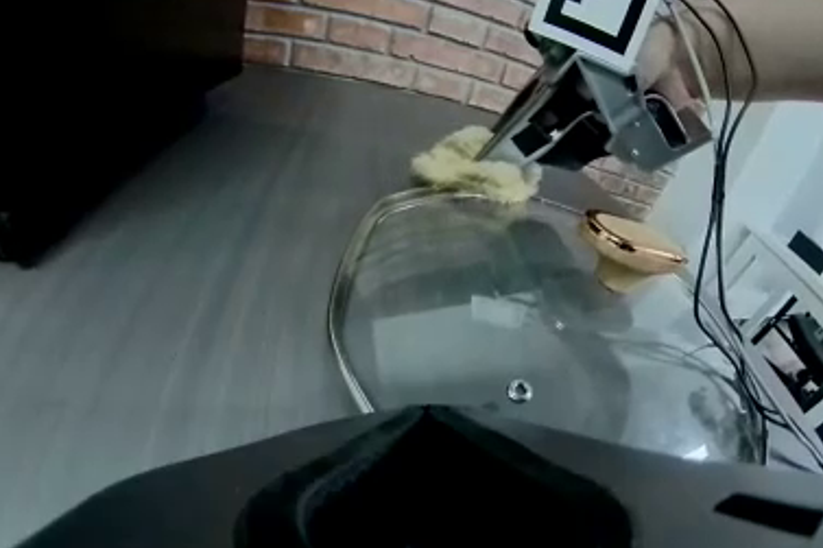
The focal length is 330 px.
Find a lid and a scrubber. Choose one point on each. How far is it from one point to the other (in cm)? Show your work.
Lid: at (527, 319), depth ≈ 18.9 cm
Scrubber: at (468, 167), depth ≈ 25.8 cm
Difference across the image ≈ 11.0 cm
Depth difference = 25.8 - 18.9 = 6.9 cm
Distance = √(difference across the image² + depth difference²) = √(11.0² + 6.9²) = 13.0 cm
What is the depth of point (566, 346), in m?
0.179
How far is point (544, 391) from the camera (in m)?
0.150
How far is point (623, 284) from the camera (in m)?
0.169
